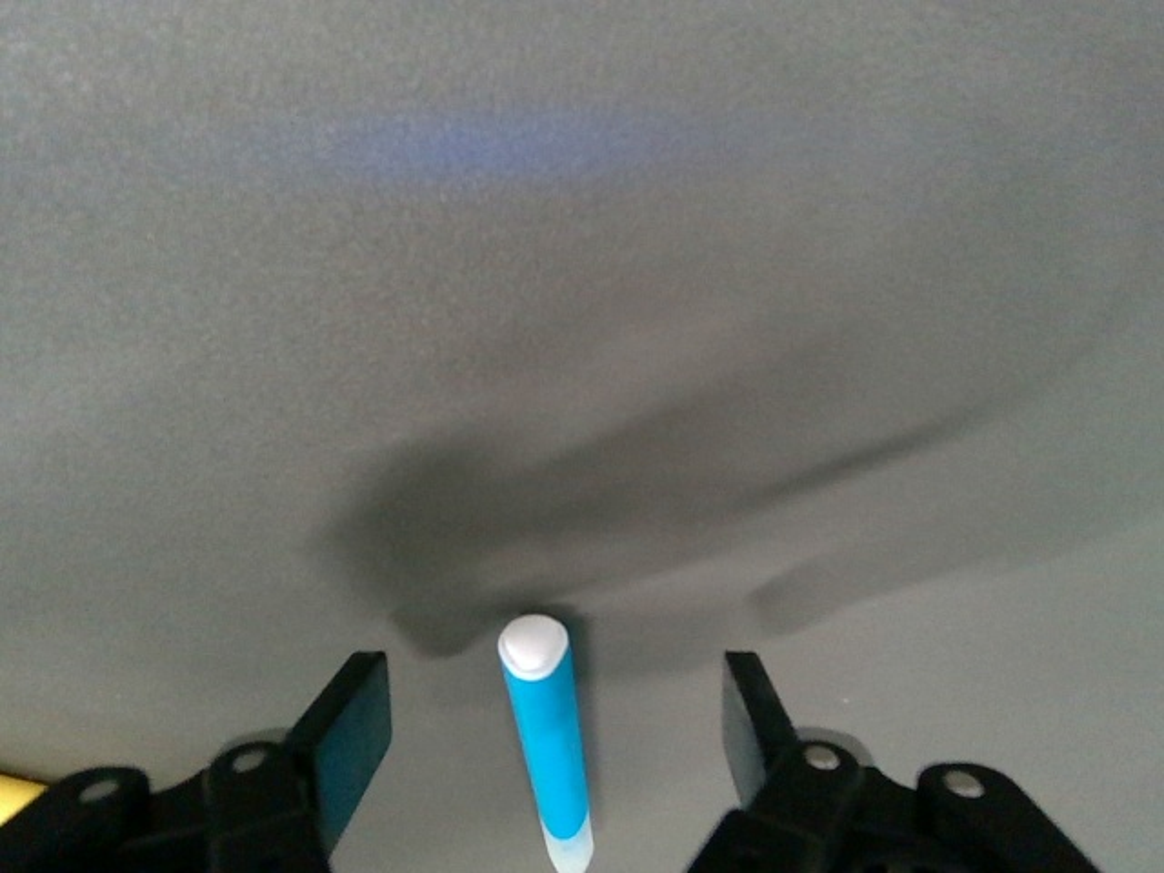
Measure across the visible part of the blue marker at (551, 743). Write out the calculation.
Physical span ≈ 1.5 cm
Edges: (523, 750), (582, 737)
Span in the image = sqrt((582 - 523)^2 + (750 - 737)^2) = 60 px
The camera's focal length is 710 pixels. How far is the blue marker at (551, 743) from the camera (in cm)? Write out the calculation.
Distance from the camera = focal length * physical span / span in the image = 710 * 1.5 / 60 = 17.8 cm
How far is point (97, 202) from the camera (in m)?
0.089
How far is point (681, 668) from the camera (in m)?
0.174
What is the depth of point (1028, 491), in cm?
14.0
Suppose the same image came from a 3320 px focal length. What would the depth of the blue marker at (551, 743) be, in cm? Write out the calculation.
Distance from the camera = focal length * physical span / span in the image = 3320 * 1.5 / 60 = 83.0 cm
